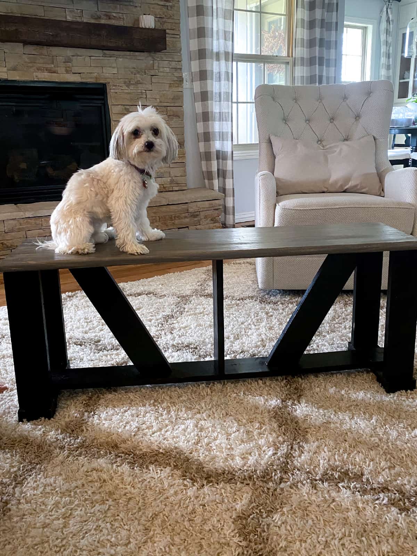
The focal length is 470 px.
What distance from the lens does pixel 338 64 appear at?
4754mm

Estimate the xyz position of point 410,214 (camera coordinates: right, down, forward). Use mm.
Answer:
(975, -307, 2277)

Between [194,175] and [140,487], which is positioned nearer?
[140,487]

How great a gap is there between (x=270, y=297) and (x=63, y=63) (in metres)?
2.27

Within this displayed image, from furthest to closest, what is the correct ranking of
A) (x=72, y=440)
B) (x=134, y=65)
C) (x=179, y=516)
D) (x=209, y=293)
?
(x=134, y=65), (x=209, y=293), (x=72, y=440), (x=179, y=516)

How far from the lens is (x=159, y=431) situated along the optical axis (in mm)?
1332

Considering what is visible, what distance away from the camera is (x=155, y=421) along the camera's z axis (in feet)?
4.52

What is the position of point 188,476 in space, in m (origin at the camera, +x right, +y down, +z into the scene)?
(-0.05, 0.48, 1.15)

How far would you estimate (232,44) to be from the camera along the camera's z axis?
3947mm

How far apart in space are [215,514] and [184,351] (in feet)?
2.84

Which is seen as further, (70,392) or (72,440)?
(70,392)

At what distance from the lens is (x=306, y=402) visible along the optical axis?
4.79 feet

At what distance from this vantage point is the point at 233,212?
421 centimetres

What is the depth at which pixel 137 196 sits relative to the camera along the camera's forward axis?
4.96 ft

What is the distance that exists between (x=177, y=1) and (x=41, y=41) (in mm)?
1164

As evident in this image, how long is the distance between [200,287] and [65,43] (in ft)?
6.52

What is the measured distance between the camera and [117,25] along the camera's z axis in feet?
11.0

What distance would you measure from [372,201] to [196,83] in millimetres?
2242

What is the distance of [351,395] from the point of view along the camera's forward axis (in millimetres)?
1499

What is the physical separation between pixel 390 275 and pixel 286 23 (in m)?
3.95

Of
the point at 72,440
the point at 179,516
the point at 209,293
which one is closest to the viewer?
the point at 179,516

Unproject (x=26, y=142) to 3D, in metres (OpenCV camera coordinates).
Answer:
(-1.32, -0.97, 3.40)

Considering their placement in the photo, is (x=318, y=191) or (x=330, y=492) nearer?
(x=330, y=492)
